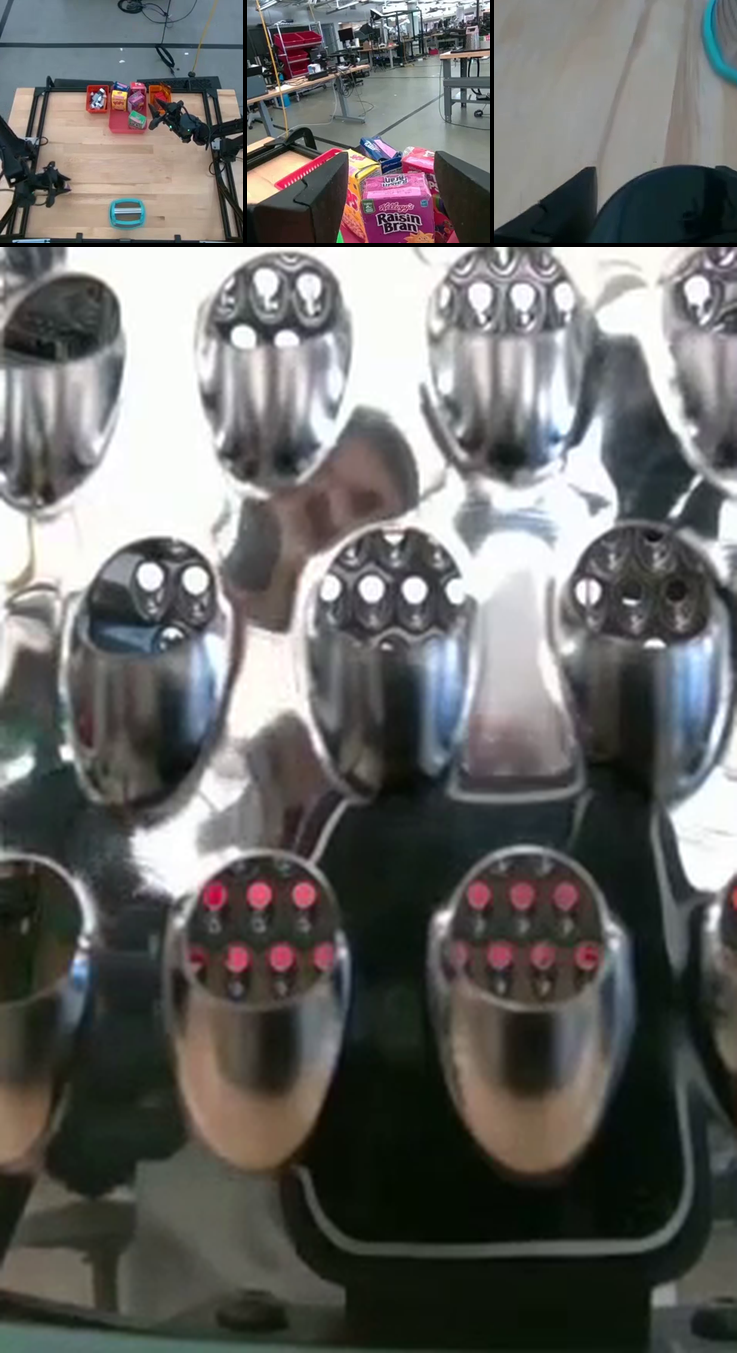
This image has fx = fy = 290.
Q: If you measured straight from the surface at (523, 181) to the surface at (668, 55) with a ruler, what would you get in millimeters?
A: 179 millimeters
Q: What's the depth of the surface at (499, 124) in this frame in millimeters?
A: 204 millimeters
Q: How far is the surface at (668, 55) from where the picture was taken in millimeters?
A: 284 millimeters
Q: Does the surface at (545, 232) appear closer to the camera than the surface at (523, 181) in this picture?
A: Yep
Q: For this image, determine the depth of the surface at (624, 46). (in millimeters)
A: 278 millimeters
